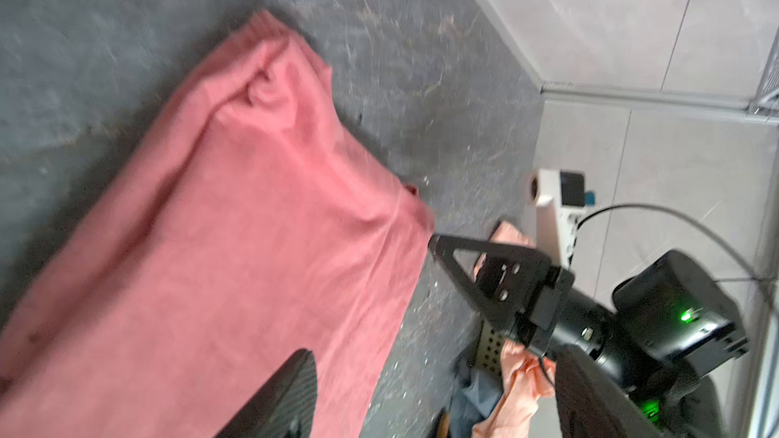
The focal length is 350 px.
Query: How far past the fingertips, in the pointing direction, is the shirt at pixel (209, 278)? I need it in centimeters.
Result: about 8cm
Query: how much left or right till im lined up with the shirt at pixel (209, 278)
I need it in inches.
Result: 5in to the left
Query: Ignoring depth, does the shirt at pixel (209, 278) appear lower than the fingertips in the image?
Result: no
